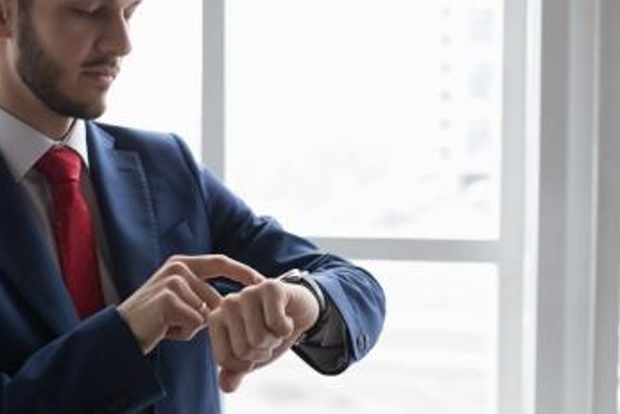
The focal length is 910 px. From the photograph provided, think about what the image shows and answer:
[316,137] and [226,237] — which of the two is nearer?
[226,237]

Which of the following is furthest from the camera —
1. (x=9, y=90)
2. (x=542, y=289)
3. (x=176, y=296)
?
(x=542, y=289)

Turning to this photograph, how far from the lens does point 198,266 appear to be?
115 cm

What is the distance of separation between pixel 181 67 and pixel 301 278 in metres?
1.00

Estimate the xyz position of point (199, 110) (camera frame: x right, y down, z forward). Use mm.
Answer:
(-257, -225, 2099)

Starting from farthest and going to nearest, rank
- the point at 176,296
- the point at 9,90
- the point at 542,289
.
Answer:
1. the point at 542,289
2. the point at 9,90
3. the point at 176,296

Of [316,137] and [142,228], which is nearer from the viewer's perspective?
[142,228]

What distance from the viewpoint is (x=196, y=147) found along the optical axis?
2128 mm

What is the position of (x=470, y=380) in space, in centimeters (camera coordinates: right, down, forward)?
(38, 41, 219)

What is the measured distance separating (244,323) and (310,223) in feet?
3.53

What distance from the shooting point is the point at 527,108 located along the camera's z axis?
81.8 inches

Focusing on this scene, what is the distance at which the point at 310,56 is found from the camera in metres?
2.13

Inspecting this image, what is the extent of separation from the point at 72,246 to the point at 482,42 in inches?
47.8

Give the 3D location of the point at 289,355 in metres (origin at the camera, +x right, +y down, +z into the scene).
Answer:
(-0.05, 0.36, 2.19)

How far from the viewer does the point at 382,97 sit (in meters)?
2.13

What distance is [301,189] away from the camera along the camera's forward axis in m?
2.16

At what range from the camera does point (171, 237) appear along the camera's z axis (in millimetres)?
1369

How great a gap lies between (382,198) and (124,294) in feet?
3.24

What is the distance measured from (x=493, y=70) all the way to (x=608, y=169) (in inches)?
13.8

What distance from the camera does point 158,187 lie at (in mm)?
1409

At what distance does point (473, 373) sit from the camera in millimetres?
2187

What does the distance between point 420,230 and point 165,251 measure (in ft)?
3.03
